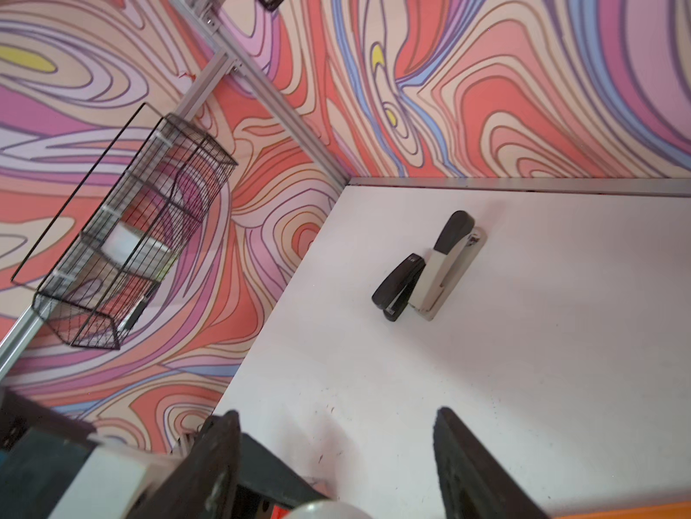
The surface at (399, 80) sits 458 mm from the camera.
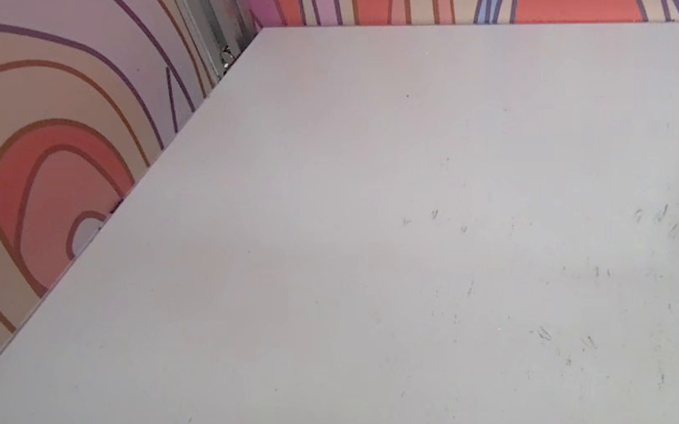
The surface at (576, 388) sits 179 mm from the camera.
